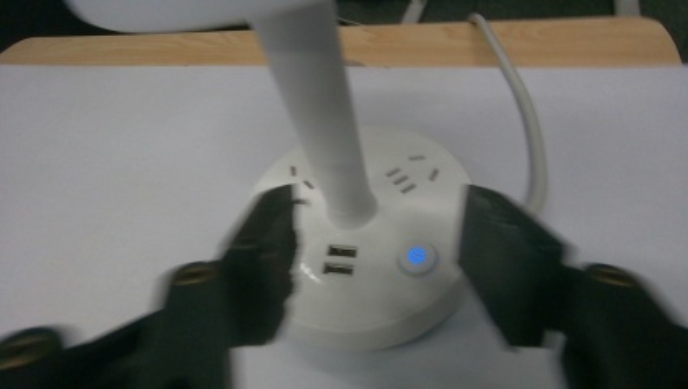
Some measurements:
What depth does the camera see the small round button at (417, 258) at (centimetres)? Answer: The depth is 14.7 cm.
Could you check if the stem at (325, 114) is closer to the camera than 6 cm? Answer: no
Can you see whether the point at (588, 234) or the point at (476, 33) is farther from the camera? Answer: The point at (476, 33), I'd say.
